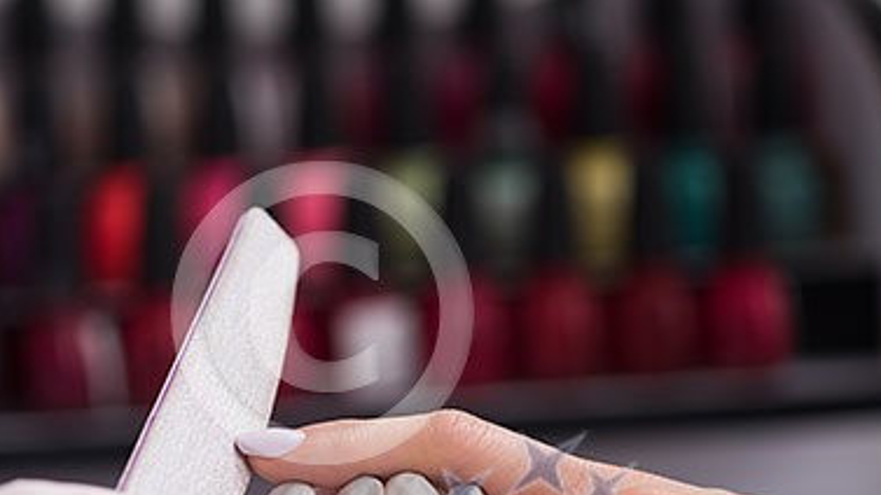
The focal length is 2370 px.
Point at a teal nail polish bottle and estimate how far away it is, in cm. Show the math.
Location: (786, 162)
Endpoints: (774, 40), (798, 258)
Apparent size = √((798 - 774)² + (258 - 40)²) = 219 px
Physical size ≈ 8.0 cm
Depth = focal length × physical size / apparent size = 2370 × 8.0 / 219 = 86.6 cm
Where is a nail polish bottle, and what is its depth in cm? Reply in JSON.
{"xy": [692, 159], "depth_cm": 86.0}
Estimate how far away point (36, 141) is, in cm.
84.3
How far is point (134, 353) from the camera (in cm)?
83.6
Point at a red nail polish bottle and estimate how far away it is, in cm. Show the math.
Location: (157, 297)
Endpoints: (146, 405), (167, 176)
Apparent size = √((167 - 146)² + (405 - 176)²) = 230 px
Physical size ≈ 8.1 cm
Depth = focal length × physical size / apparent size = 2370 × 8.1 / 230 = 83.5 cm
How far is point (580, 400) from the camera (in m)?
0.843
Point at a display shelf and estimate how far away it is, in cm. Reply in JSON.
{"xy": [501, 405], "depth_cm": 83.7}
